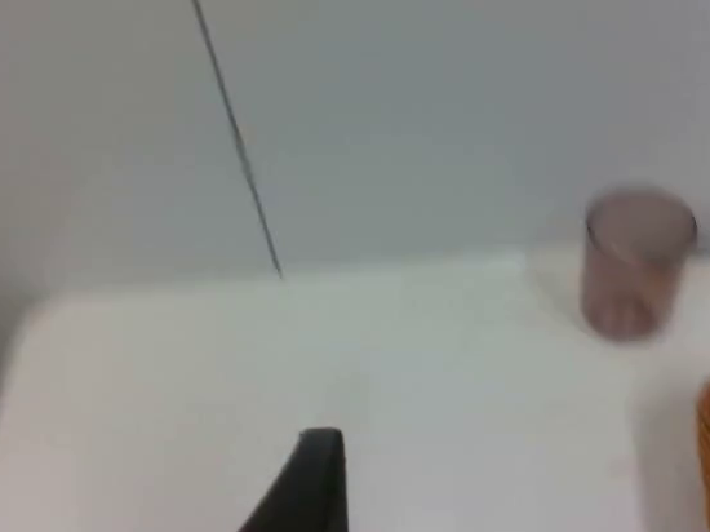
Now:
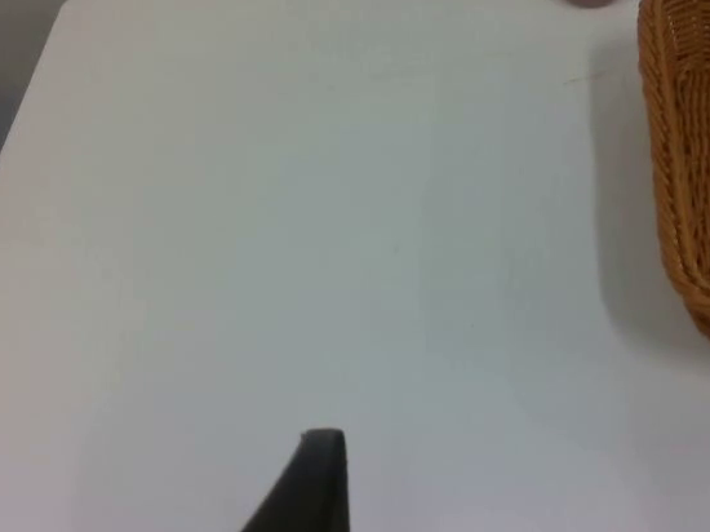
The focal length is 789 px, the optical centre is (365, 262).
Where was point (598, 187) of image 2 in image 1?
out of view
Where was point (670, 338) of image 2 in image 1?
out of view
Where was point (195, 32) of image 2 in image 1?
[167, 371]
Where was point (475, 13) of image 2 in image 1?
[492, 345]
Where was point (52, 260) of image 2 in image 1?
out of view
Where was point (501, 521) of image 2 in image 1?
out of view
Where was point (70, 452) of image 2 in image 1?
out of view
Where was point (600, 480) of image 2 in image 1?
out of view
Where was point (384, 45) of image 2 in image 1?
[386, 396]
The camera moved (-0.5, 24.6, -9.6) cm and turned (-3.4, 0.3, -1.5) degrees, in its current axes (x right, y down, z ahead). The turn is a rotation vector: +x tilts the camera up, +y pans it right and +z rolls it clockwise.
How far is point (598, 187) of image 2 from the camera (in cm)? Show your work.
Match in image 1: out of view, so can't triangulate
Estimated depth: about 54.4 cm
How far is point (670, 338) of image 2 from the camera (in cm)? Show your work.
Match in image 1: out of view, so can't triangulate
Estimated depth: about 46.1 cm
